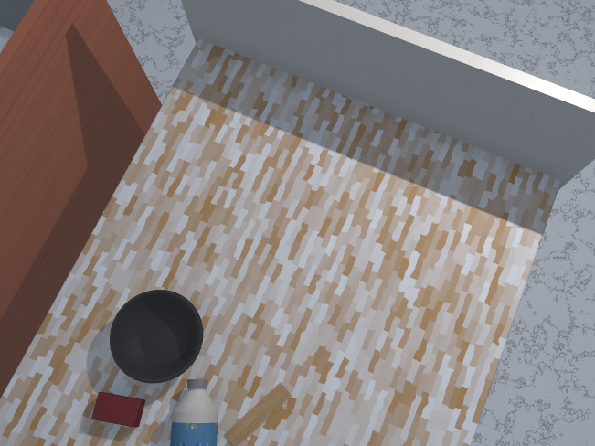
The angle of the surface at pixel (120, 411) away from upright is 90°.
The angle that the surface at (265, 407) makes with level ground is 0°.
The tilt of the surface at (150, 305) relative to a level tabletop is 55°.
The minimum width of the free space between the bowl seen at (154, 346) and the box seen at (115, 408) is 3.0 cm.
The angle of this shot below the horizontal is 74°.
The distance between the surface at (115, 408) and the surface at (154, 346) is 10.6 cm.
